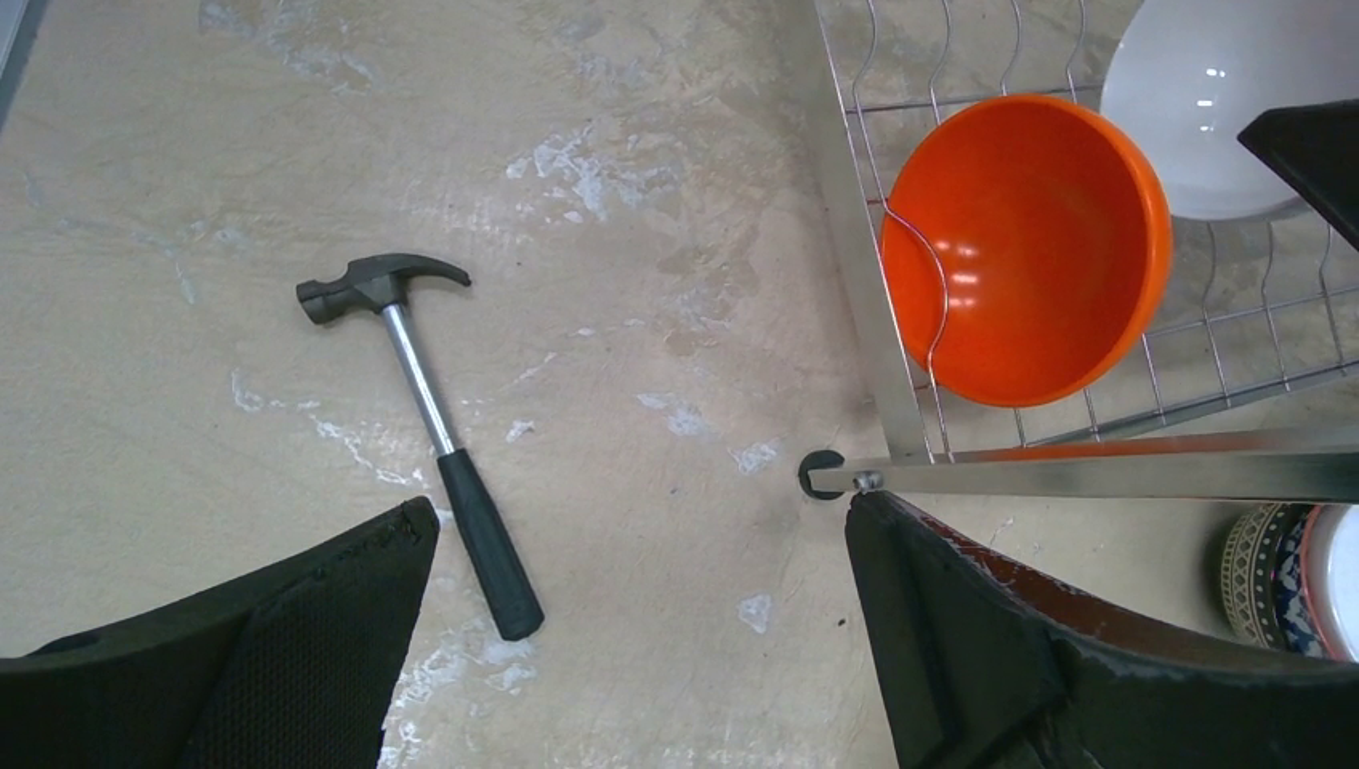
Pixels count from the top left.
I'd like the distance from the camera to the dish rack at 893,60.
357 millimetres.

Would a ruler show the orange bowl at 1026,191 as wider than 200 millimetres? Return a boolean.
False

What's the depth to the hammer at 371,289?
274 millimetres.

